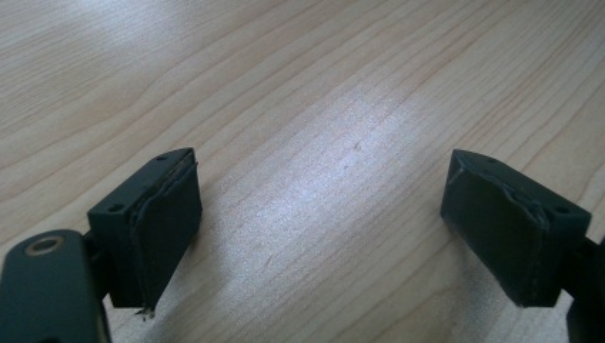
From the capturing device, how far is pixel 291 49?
0.134 m

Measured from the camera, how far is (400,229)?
0.337ft

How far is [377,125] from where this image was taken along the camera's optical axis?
4.68 inches

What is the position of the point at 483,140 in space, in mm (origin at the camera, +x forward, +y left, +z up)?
(117, -69, 12)

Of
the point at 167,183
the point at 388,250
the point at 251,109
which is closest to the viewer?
the point at 167,183

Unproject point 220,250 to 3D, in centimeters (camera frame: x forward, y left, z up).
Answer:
(9.9, 2.6, -2.5)

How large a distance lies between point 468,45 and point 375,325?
4.86 inches

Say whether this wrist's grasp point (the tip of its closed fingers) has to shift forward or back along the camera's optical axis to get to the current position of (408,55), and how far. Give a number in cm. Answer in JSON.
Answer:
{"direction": "forward", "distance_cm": 2.2}

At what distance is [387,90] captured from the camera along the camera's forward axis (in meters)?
0.126

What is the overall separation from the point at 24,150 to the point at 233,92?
0.255 ft

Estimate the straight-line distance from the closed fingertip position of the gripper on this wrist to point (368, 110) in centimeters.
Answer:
3.2

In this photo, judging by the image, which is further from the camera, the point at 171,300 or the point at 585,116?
the point at 585,116

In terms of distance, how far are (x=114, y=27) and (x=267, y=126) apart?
87 millimetres

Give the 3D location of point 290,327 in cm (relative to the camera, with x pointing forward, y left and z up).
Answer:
(9.0, 0.4, -4.6)

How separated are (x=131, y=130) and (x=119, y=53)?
0.041 meters

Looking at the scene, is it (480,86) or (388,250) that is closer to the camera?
(388,250)

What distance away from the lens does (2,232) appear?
10.0 cm

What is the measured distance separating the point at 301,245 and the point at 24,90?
4.93 inches

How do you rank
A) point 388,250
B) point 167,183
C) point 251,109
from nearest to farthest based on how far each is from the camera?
point 167,183, point 388,250, point 251,109

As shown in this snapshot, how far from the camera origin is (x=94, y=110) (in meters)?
0.119

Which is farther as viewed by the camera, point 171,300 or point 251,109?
point 251,109

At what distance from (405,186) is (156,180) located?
80mm

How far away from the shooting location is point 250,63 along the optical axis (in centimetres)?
13.0

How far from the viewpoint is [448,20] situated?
143 millimetres

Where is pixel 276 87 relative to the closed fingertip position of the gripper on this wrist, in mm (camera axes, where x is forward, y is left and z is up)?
(14, 21, 36)

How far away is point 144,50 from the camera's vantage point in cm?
13.2

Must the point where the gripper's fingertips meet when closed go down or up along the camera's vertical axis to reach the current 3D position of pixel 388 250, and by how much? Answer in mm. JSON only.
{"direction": "down", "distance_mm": 24}
